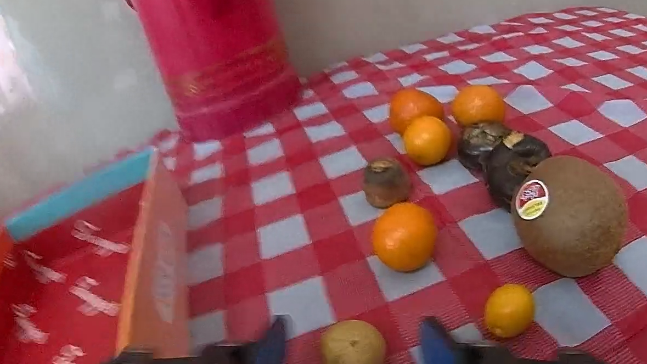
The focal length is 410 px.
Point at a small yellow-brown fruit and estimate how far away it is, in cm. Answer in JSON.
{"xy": [353, 346], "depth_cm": 15.0}
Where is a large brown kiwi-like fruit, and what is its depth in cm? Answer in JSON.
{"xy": [575, 236], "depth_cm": 15.5}
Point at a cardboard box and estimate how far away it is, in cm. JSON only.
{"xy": [82, 276], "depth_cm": 26.2}
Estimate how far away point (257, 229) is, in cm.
26.3
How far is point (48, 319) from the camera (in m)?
0.23
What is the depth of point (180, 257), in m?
0.24
